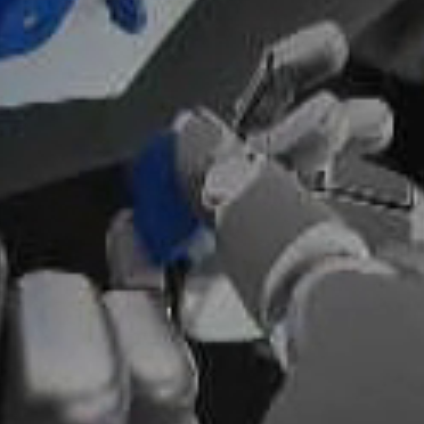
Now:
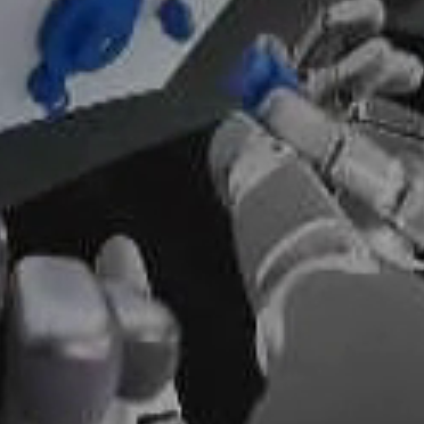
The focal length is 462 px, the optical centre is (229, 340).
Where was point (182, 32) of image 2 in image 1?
[134, 24]
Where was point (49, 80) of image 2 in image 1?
out of view
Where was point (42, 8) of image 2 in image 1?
out of view
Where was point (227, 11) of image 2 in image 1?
[197, 6]
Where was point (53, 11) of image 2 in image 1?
out of view
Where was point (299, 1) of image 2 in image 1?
[279, 12]
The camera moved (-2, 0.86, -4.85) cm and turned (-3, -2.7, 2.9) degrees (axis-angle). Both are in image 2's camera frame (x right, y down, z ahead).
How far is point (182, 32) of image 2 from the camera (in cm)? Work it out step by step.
Same point in image 1: (134, 24)
Lens distortion: too large to triangulate
Depth ≈ 26.4 cm
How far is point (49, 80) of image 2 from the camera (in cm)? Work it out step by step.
Same point in image 1: out of view, so can't triangulate
Depth ≈ 22.8 cm
